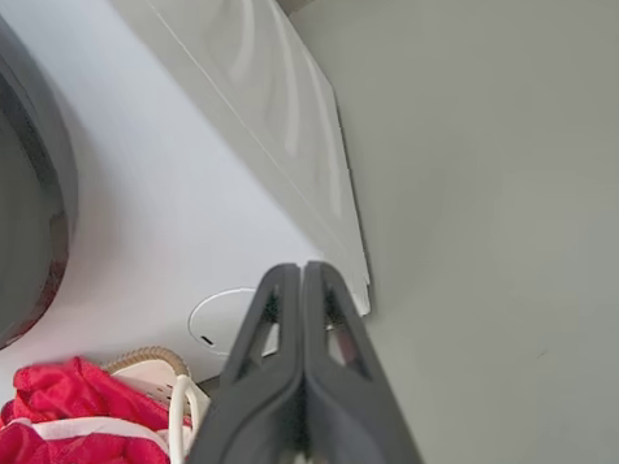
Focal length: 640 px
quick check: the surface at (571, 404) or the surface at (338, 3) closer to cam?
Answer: The surface at (571, 404).
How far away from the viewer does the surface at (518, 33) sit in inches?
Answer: Roughly 30.9 inches.
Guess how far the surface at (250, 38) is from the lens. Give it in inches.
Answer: Roughly 25.0 inches.
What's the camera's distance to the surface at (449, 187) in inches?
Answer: Roughly 27.2 inches.
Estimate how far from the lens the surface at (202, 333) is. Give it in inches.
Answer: Roughly 24.5 inches.
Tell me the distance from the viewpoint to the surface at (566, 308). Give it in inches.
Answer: Roughly 21.2 inches.
